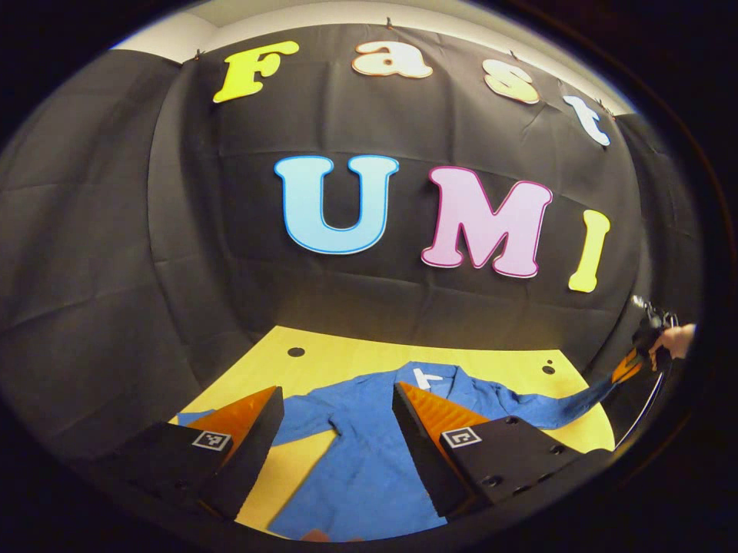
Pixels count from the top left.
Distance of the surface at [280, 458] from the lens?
I'd say 32.1 cm.
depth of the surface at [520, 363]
The depth is 68.9 cm.
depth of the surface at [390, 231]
Approximately 63.6 cm.
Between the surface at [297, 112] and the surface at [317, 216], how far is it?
Around 35.6 cm, point to point.
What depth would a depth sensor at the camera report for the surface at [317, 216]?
63.3 cm from the camera.
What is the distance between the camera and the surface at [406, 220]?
About 61.9 cm.
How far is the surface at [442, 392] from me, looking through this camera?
Roughly 57.1 cm from the viewpoint.
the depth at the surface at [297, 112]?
Depth: 51.0 cm.
